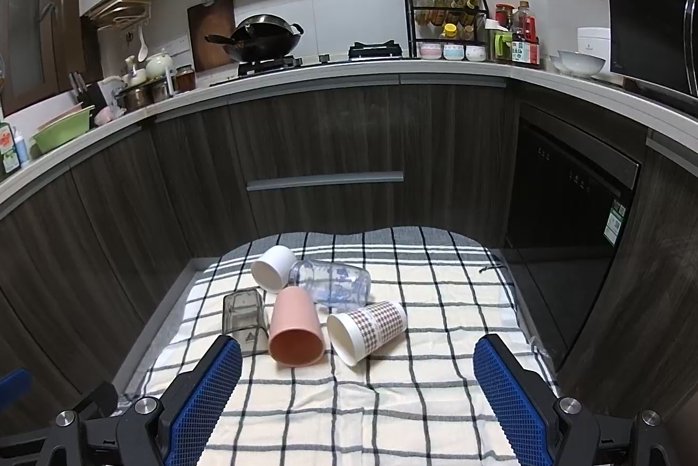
depth check: the smoky square cup near (244, 315) vs the checked cloth, which is farther

The smoky square cup.

depth check: the pink cup near (293, 328) vs the spice rack, which is farther

The spice rack.

depth check: the chequered paper cup near (369, 322) vs the white cup near (274, 268), which is farther

The white cup.

What is the real-world size of the pink cup near (293, 328) at its longest? No need to be exact. Don't use digits.

Twelve centimetres.

Could you work out the distance between the chequered paper cup near (369, 322) and the checked cloth near (405, 414)? No need to be exact. Don't use digits.

Twelve centimetres.

Find the true width of the pink cup near (293, 328). No need to be exact. Don't use digits.

Seven centimetres.

